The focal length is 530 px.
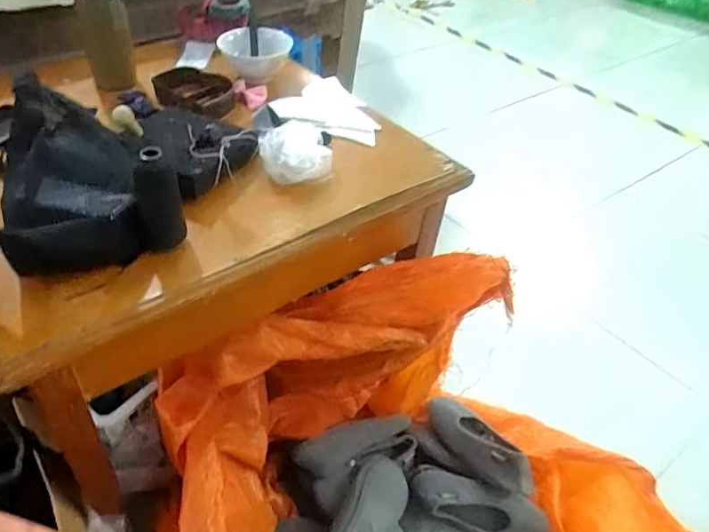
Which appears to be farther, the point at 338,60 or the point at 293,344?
the point at 338,60

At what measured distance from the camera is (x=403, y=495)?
2.961ft

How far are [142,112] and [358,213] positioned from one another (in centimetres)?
37.5

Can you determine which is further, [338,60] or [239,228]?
[338,60]

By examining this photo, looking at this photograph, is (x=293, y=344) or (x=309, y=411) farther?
(x=309, y=411)

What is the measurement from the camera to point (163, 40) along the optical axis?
101.1 centimetres

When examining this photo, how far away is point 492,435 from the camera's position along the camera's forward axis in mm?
1022

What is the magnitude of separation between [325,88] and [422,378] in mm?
555

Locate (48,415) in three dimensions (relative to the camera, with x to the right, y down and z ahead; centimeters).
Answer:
(-33.5, 16.4, 54.3)

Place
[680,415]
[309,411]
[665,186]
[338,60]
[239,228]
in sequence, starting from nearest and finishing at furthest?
[239,228] < [309,411] < [680,415] < [338,60] < [665,186]

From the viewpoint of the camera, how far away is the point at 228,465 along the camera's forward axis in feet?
2.536

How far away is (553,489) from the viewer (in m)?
1.021

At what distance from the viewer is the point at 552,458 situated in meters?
1.046

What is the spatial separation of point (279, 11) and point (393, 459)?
98.9 cm

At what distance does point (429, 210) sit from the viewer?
29.92 inches

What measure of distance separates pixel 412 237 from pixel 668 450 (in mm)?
830

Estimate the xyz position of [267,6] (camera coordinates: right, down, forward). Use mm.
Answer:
(-196, -575, 1189)

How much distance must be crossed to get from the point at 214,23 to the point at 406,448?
87.4cm

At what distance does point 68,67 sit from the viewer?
891mm

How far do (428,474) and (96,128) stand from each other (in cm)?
75.4

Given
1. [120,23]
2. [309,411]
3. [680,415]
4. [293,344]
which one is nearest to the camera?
[293,344]

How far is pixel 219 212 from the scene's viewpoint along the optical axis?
632mm

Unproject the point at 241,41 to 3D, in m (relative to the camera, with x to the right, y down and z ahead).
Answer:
(-0.196, -0.384, 0.909)
